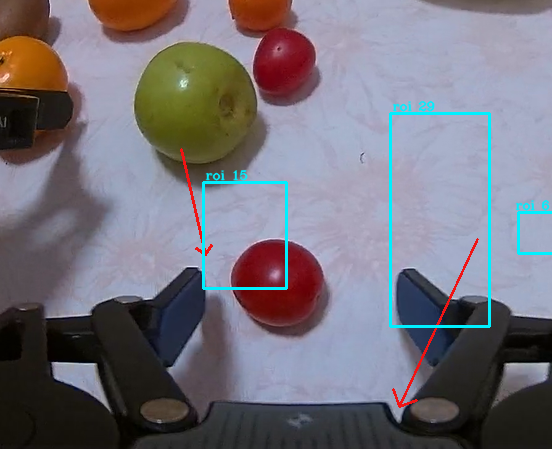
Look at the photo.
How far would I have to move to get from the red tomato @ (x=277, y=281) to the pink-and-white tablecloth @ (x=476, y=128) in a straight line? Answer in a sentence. The direct distance between the red tomato @ (x=277, y=281) and the pink-and-white tablecloth @ (x=476, y=128) works out to 130 mm.
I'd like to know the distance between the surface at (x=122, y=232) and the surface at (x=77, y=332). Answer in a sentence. A straight line from the surface at (x=122, y=232) to the surface at (x=77, y=332) would be 112 mm long.
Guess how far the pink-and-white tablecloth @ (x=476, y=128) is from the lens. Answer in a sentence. In camera coordinates, the pink-and-white tablecloth @ (x=476, y=128) has a depth of 211 mm.
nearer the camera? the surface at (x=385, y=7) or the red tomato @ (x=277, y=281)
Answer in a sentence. Between the surface at (x=385, y=7) and the red tomato @ (x=277, y=281), the one that comes first in depth is the red tomato @ (x=277, y=281).
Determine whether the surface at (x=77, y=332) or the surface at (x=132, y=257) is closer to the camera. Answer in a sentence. Between the surface at (x=77, y=332) and the surface at (x=132, y=257), the one more in the foreground is the surface at (x=77, y=332).
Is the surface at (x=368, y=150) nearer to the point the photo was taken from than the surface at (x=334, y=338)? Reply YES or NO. NO
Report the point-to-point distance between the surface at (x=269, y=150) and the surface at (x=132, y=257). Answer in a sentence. The 3D distance between the surface at (x=269, y=150) and the surface at (x=132, y=257) comes to 79 mm.
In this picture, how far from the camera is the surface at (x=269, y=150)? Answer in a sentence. Relative to the camera, the surface at (x=269, y=150) sits at a depth of 212 mm.
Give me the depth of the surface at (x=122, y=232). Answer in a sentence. The depth of the surface at (x=122, y=232) is 197 mm.
